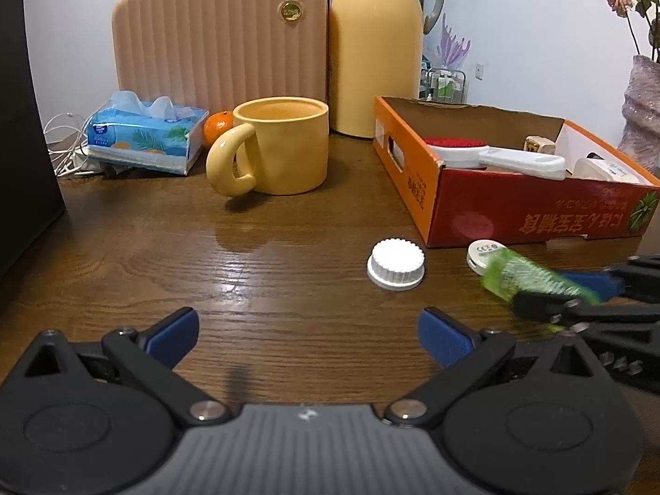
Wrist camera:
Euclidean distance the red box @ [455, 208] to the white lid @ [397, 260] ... 6 cm
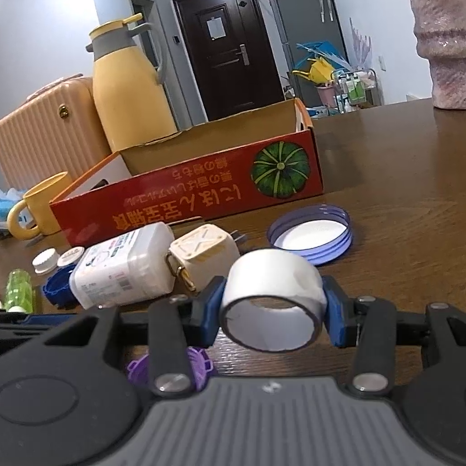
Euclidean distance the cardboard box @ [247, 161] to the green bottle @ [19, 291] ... 28 cm
